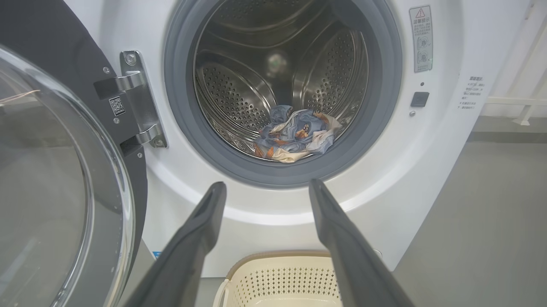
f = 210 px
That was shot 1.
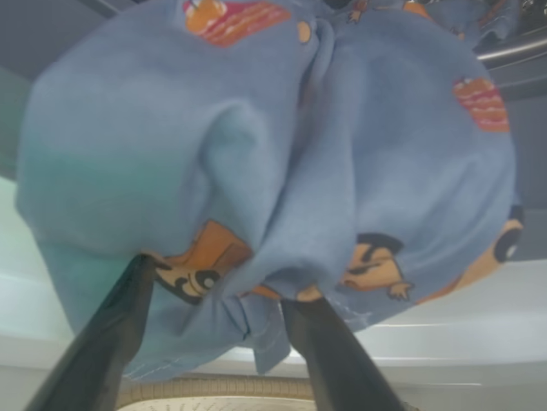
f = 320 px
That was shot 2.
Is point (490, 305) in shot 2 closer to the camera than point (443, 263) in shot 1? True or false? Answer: true
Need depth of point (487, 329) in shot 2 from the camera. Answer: around 14.8 centimeters
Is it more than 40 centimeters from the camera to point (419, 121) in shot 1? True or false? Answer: false
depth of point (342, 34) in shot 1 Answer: around 56.1 centimeters
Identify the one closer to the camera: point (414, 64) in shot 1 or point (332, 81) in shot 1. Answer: point (414, 64) in shot 1
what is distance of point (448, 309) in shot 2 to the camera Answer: around 15.1 centimeters
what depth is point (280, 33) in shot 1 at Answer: around 53.5 centimeters
